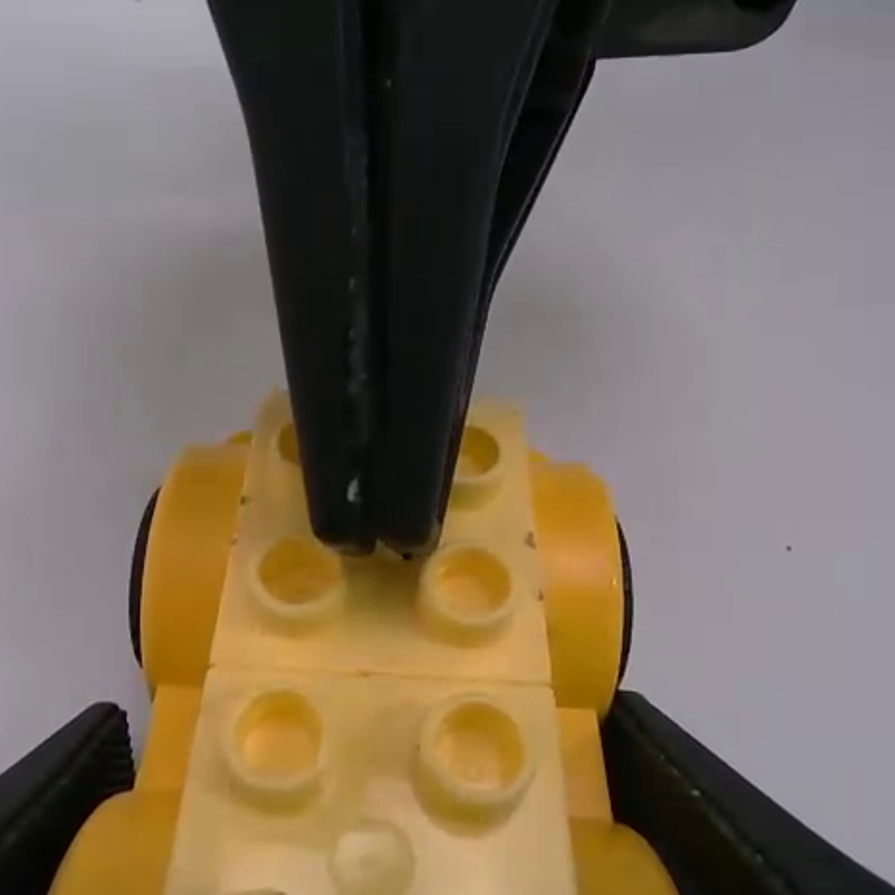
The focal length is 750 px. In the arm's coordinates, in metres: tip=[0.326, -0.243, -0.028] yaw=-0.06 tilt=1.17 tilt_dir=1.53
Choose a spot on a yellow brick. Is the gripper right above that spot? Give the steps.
Yellow brick: pixel (356, 798)
Going straight down, the gripper lands at: (362, 740)
Offset right in the picture ≈ 0.001 m
Offset up in the picture ≈ -0.017 m
Picture right, in the arm's axes = (cos(yaw), sin(yaw)) = (cos(-0.06), sin(-0.06)) = (0.998, -0.060)
Picture up, in the arm's axes = (-sin(yaw), cos(yaw)) = (0.060, 0.998)
Move = offset right × picture right + offset up × picture up = 0.001 × (0.998, -0.060) + (-0.017) × (0.060, 0.998) = (0.000, -0.017) m
Goal = tip + move = (0.326, -0.243) + (0.000, -0.017) = (0.326, -0.260) m
Length of the move = √(0.000² + (-0.017)²) = 0.017 m
Lined up (within 0.02 m)? 0.017 < 0.02, so yes
